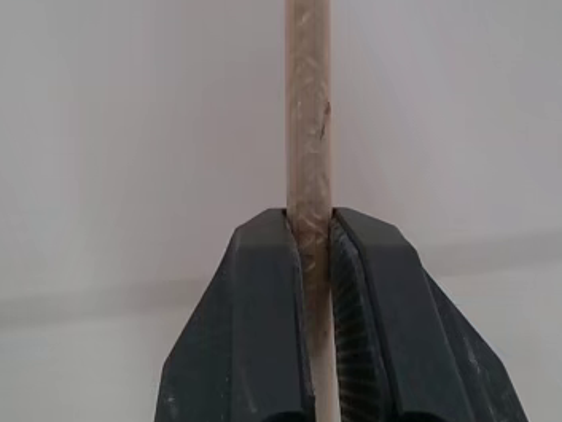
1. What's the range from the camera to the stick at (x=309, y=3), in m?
~0.093 m
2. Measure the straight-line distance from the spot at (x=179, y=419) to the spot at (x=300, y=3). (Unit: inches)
~2.4 in
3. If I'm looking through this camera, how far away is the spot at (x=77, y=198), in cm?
~17.9 cm
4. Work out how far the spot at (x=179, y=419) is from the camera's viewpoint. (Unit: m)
~0.061 m
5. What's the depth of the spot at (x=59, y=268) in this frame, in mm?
~172 mm
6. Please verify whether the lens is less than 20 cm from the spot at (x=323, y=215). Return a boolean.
true
